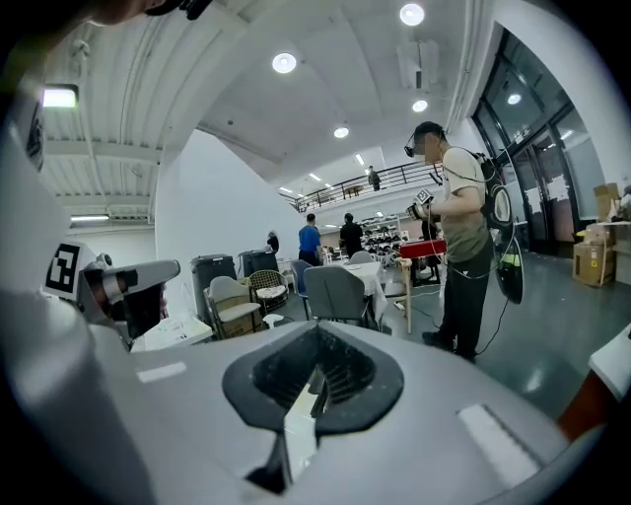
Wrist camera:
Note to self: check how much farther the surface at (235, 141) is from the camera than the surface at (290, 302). Estimated 1.96m.
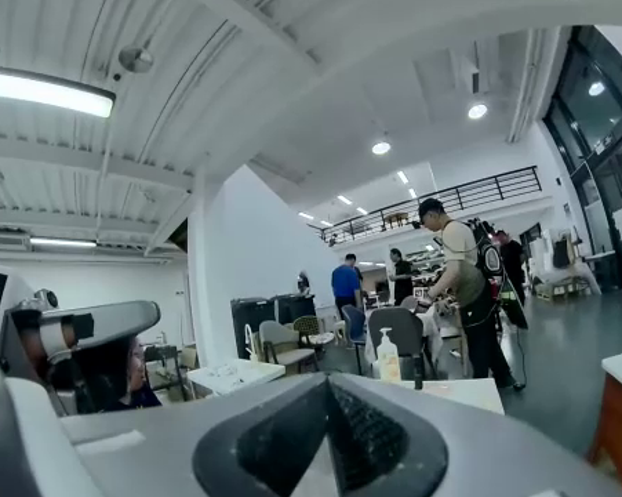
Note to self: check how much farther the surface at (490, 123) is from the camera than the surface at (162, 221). Estimated 1.63m.
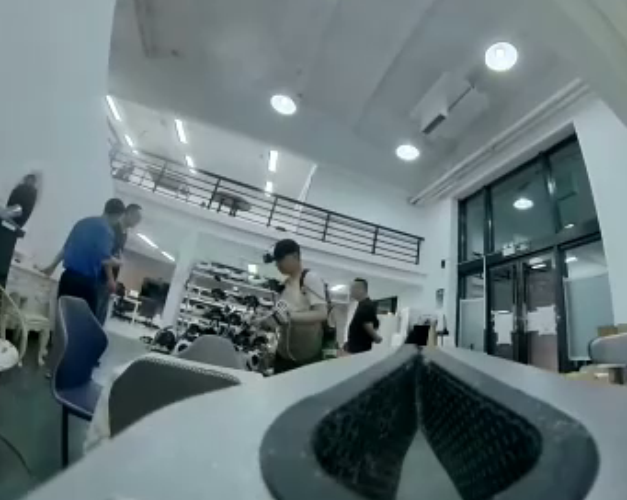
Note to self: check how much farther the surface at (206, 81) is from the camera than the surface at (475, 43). Estimated 2.59m.
